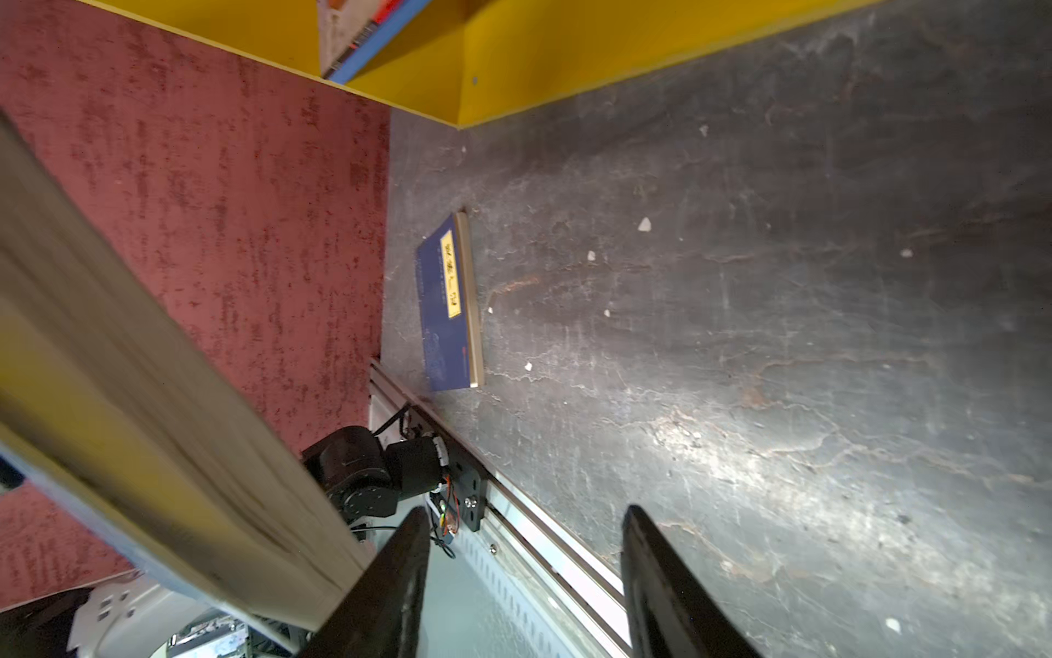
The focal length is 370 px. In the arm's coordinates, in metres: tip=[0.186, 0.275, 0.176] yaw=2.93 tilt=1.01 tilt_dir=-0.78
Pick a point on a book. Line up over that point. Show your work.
Book: at (451, 332)
Going straight down, the gripper lands at: (770, 423)
Offset right in the image ≈ -0.319 m
Offset up in the image ≈ 0.040 m
Image right, in the arm's axes = (cos(yaw), sin(yaw)) = (cos(2.93), sin(2.93)) = (-0.978, 0.210)
Image up, in the arm's axes = (-sin(yaw), cos(yaw)) = (-0.210, -0.978)
Move = offset right * image right + offset up * image up = -0.319 * (-0.978, 0.210) + 0.040 * (-0.210, -0.978) = (0.304, -0.106) m
New position = tip + move = (0.186, 0.275) + (0.304, -0.106) = (0.490, 0.169) m
Length of the move = sqrt(0.304^2 + (-0.106)^2) = 0.322 m
Lined up already (within 0.02 m)? 0.322 >= 0.02, so no
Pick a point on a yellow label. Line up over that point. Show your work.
Yellow label: at (447, 238)
Going straight down, the gripper lands at: (770, 423)
Offset right in the image ≈ -0.321 m
Offset up in the image ≈ 0.143 m
Image right, in the arm's axes = (cos(yaw), sin(yaw)) = (cos(2.93), sin(2.93)) = (-0.978, 0.210)
Image up, in the arm's axes = (-sin(yaw), cos(yaw)) = (-0.210, -0.978)
Move = offset right * image right + offset up * image up = -0.321 * (-0.978, 0.210) + 0.143 * (-0.210, -0.978) = (0.284, -0.207) m
New position = tip + move = (0.186, 0.275) + (0.284, -0.207) = (0.470, 0.068) m
Length of the move = sqrt(0.284^2 + (-0.207)^2) = 0.351 m
Lined up already (within 0.02 m)? 0.351 >= 0.02, so no
